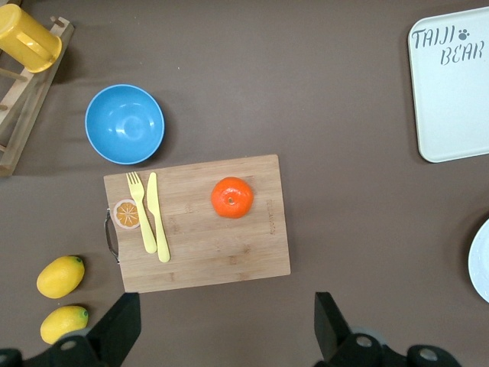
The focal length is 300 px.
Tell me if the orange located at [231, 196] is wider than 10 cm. no
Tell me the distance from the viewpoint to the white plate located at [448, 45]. roughly 55 cm
